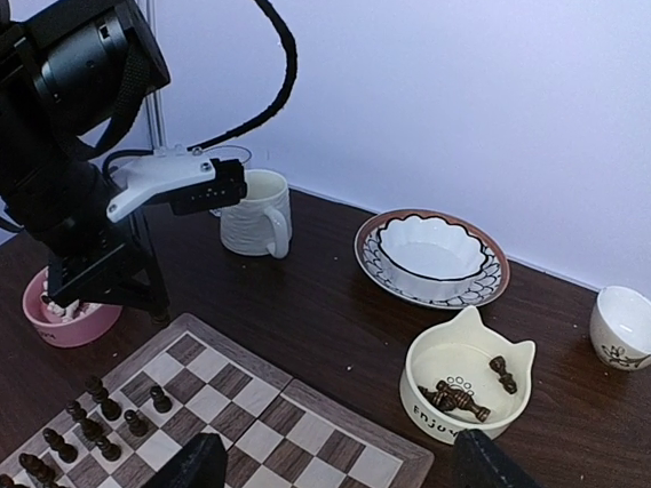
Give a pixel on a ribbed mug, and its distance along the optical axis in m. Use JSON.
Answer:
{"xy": [256, 213], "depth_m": 0.479}

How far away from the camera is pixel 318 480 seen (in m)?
0.26

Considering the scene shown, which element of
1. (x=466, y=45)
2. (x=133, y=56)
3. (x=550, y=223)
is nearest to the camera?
(x=133, y=56)

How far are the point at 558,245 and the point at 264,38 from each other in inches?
22.94

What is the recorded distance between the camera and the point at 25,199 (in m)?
0.17

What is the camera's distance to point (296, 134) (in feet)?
2.15

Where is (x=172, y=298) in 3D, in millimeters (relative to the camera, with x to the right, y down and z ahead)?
(-185, 66, 442)

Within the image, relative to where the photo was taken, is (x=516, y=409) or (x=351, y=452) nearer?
(x=351, y=452)

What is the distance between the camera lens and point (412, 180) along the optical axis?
594mm

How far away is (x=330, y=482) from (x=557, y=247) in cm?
47.8

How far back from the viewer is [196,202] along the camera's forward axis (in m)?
0.24

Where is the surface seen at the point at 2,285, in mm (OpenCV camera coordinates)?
(-468, 58, 425)

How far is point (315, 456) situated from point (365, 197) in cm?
45.5

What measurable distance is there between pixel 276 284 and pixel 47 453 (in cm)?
32.4

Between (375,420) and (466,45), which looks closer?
(375,420)

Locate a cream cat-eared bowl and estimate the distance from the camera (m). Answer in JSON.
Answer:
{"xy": [430, 416], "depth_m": 0.306}

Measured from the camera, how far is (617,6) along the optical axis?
1.074ft

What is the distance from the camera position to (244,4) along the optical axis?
0.57 meters

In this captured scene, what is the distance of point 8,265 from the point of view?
45.9 cm
